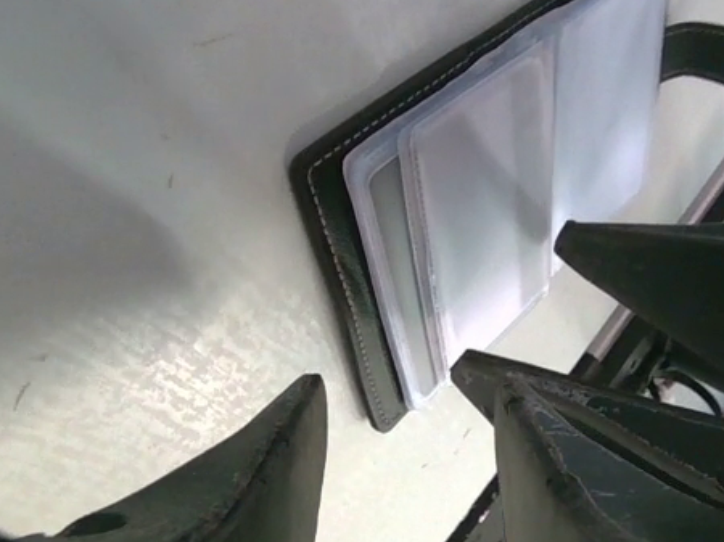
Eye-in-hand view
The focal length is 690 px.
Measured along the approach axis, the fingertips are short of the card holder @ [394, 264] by 4.5 cm.
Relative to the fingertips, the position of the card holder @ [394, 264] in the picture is higher.
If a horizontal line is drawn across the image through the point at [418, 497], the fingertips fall above it.
